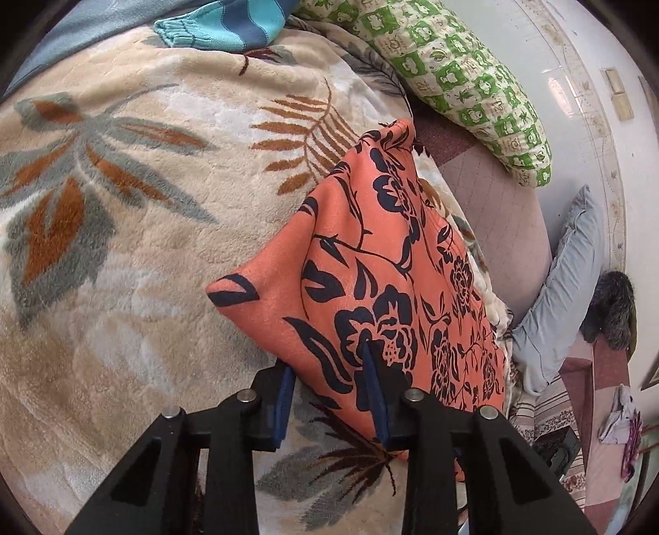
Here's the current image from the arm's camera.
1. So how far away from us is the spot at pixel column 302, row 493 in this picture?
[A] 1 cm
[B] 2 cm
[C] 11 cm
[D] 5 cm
C
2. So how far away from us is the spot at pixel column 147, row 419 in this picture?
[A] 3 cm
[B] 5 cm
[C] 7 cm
C
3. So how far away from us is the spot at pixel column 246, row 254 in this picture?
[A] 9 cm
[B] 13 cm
B
